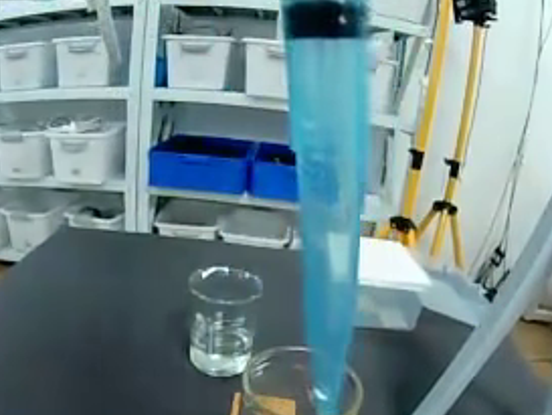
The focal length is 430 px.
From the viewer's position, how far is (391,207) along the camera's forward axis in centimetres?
192.9

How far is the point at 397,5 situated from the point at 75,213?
176.5 cm

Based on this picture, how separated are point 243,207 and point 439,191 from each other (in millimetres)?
1099

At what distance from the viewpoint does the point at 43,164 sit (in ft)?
5.824

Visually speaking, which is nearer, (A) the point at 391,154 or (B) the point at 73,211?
(B) the point at 73,211

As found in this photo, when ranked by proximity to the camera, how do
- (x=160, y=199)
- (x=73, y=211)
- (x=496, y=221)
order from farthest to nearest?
(x=496, y=221) > (x=160, y=199) > (x=73, y=211)

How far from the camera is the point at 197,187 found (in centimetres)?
178.3

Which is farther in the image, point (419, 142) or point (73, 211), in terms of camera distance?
point (73, 211)

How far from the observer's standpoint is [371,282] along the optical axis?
461mm

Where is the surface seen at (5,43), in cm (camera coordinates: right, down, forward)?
(-155.5, -108.2, 206.1)

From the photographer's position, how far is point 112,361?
14.05 inches

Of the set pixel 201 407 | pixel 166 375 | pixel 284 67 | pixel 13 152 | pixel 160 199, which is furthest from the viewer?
pixel 160 199

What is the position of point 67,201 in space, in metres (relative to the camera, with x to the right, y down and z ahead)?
(-1.106, -0.071, 2.106)

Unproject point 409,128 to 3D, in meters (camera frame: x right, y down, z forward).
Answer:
(0.562, -0.350, 1.738)

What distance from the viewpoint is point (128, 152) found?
1.789 metres

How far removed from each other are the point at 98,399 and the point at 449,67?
233.2 centimetres

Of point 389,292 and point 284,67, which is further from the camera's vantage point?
point 284,67

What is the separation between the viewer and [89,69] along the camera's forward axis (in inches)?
67.47

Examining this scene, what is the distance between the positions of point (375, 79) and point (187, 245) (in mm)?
1281

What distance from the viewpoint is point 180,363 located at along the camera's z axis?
372mm

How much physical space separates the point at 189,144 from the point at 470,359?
2062 mm

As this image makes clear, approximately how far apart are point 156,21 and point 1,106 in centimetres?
127.6

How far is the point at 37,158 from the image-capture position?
173.6cm
